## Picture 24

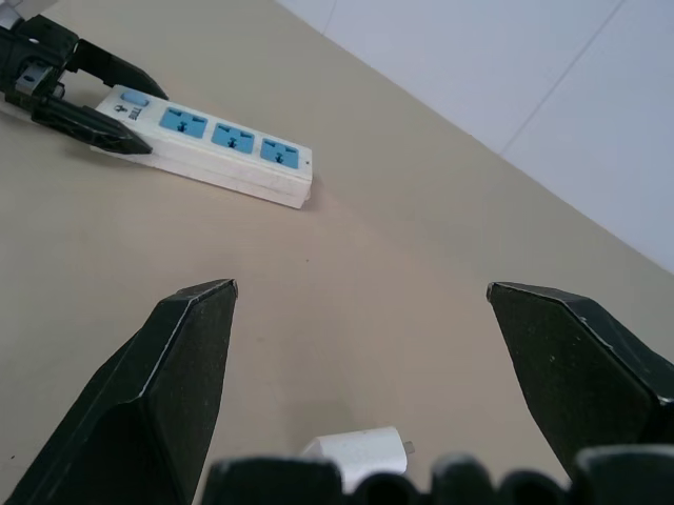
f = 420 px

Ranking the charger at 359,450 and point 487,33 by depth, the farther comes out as point 487,33.
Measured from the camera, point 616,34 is 54 centimetres away.
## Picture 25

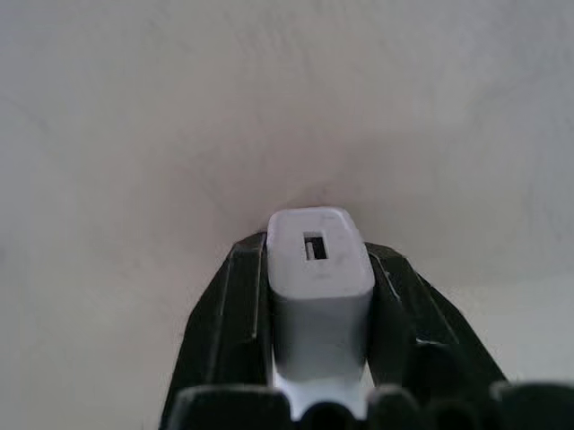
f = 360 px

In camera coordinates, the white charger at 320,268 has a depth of 8 centimetres.
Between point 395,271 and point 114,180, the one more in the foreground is point 395,271.
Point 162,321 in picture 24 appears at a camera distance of 7 centimetres.
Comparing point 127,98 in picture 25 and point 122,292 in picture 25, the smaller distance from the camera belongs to point 127,98 in picture 25.
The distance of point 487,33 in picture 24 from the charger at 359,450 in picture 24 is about 62 centimetres.
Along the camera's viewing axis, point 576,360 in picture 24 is 7 centimetres out.
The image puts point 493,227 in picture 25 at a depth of 11 centimetres.
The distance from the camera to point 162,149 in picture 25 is 9 centimetres.
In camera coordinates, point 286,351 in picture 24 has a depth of 28 centimetres.
